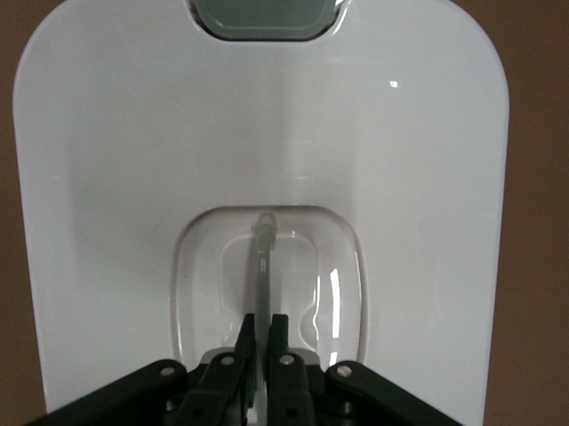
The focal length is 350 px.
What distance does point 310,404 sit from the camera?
90 millimetres

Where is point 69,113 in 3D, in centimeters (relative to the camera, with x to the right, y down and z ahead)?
(-9.8, -4.7, 15.4)

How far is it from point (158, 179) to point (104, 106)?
4.0 centimetres

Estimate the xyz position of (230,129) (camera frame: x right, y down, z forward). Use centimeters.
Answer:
(-2.5, -4.0, 15.5)

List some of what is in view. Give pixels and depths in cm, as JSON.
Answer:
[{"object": "upright grey handle", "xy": [263, 253], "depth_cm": 16.4}]

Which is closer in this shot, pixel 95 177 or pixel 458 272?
pixel 95 177

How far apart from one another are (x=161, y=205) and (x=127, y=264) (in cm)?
3.5

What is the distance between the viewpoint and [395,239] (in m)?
0.169

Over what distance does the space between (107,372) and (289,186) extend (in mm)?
135

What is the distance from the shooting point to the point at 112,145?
0.512 feet

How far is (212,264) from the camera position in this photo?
17.1 cm

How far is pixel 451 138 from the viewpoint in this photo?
0.544 ft

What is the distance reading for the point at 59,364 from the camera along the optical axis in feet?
0.580

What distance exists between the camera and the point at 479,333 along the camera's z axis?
18.7cm

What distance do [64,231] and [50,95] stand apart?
63 mm

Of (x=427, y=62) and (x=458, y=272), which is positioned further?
(x=458, y=272)

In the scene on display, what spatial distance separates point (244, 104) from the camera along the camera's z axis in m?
0.154
